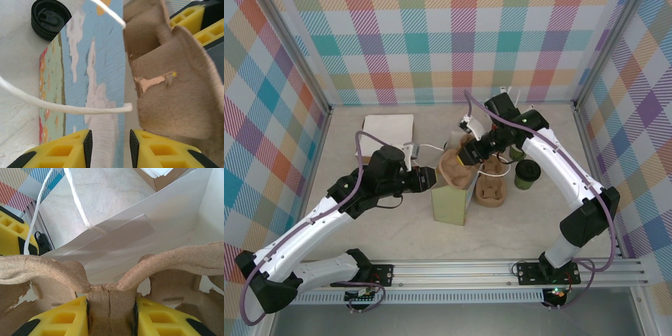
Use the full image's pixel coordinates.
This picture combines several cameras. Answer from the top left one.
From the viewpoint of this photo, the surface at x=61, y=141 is 71 millimeters away.
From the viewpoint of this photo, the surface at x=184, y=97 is 76 millimeters away.
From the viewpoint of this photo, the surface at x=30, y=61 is 319 millimeters away.
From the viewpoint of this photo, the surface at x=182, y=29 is 93 millimeters away.
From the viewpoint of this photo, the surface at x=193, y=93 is 73 millimeters away.
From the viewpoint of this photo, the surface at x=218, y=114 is 63 millimeters away.
